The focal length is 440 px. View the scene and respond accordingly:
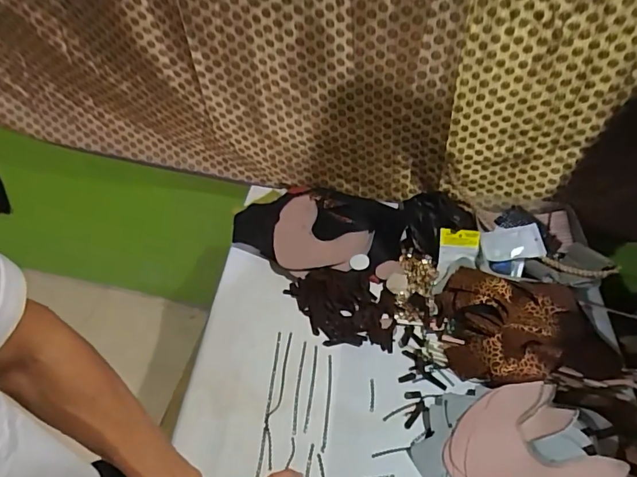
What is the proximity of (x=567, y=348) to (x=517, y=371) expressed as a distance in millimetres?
92

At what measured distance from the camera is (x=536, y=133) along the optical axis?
0.803 meters

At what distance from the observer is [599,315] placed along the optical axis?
0.794 m

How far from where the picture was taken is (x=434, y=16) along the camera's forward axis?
2.256ft

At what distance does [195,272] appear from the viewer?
1.575 m

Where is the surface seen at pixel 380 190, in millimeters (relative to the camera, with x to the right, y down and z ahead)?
(140, -109, 997)

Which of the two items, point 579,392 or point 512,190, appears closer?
point 579,392

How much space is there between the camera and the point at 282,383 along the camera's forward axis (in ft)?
2.255

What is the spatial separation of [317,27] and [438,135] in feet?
0.968

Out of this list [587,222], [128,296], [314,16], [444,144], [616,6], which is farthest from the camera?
[128,296]

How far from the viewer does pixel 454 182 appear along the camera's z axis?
0.913 meters

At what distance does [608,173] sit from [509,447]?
571mm

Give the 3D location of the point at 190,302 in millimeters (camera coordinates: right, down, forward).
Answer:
(-477, 241, 1659)

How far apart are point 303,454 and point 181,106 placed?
0.713 m

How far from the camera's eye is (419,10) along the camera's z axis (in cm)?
68.6

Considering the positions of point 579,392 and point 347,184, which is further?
point 347,184

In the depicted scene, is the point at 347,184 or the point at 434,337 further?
the point at 347,184

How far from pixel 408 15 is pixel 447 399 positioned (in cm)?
59.5

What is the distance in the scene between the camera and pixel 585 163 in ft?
2.784

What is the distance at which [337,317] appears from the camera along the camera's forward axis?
75.3 cm

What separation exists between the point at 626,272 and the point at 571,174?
395mm

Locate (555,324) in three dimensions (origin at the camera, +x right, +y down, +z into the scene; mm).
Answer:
(368, 134, 689)

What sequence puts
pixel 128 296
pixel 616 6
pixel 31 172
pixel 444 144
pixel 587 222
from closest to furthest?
pixel 616 6, pixel 444 144, pixel 587 222, pixel 31 172, pixel 128 296
